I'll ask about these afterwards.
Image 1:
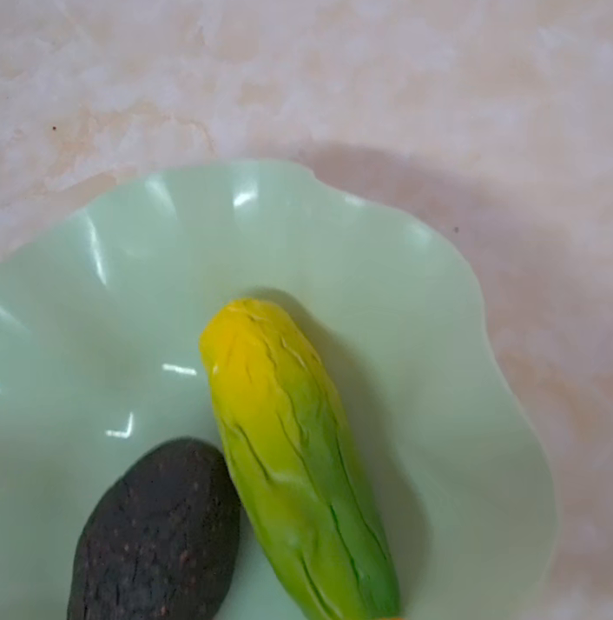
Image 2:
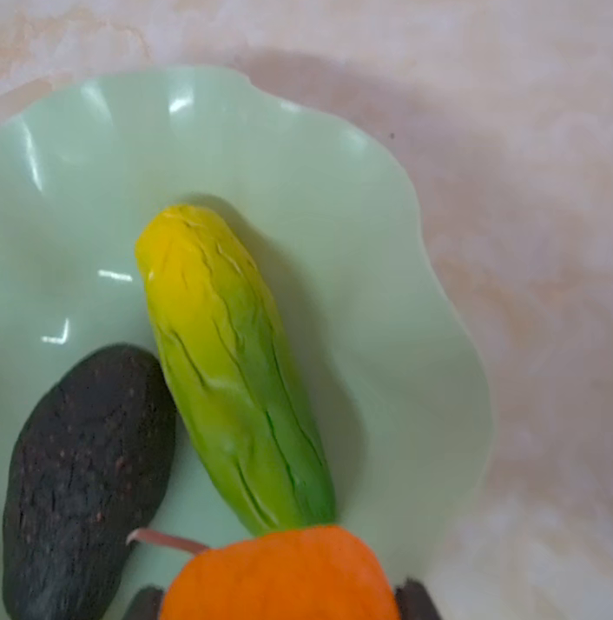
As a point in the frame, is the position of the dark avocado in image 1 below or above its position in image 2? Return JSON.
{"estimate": "below"}
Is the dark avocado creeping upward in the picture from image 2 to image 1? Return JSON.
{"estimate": "no"}
